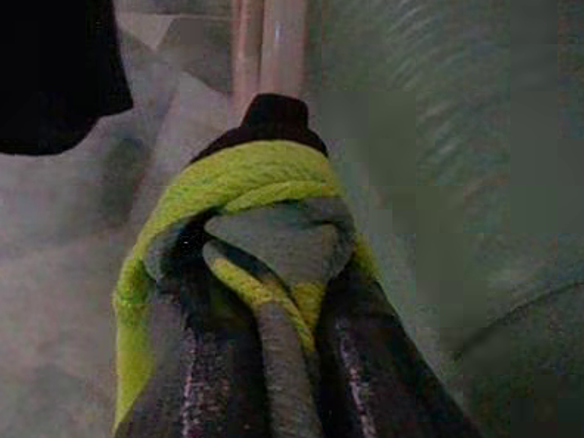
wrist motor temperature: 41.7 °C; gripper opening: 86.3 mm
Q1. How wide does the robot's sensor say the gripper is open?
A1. The gripper opening reads 86.3 mm.

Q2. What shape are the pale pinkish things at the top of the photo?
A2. Long, straight and narrow

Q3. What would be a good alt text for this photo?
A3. A dim close-up of yellow-green and grey material bunched around dark gripper fingers.

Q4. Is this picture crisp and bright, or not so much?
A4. No, it's rather dim and grainy, with soft, blurry detail.

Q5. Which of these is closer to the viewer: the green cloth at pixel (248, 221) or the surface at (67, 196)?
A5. the green cloth at pixel (248, 221)

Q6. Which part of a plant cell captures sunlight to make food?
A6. The chloroplast

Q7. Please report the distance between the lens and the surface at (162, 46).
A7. 43.9 in

